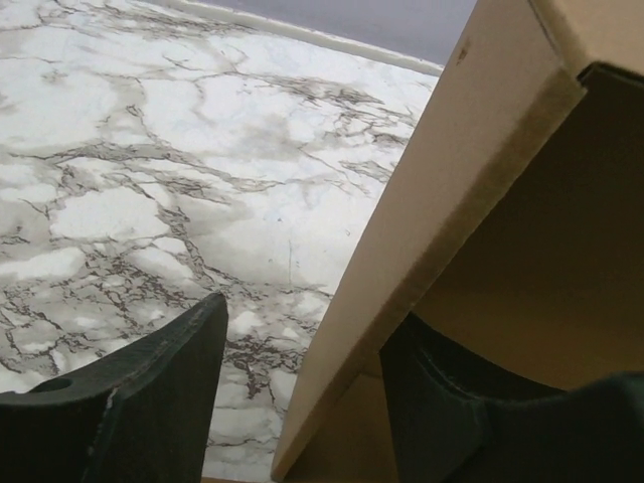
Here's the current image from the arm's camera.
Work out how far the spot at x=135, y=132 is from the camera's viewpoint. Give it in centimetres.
28.6 cm.
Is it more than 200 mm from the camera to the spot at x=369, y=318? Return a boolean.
False
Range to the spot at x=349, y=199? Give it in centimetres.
29.6 cm.
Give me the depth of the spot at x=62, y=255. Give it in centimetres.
21.9 cm.
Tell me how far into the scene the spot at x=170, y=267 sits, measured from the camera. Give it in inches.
9.1 in.
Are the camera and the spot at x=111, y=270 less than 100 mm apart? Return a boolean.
False
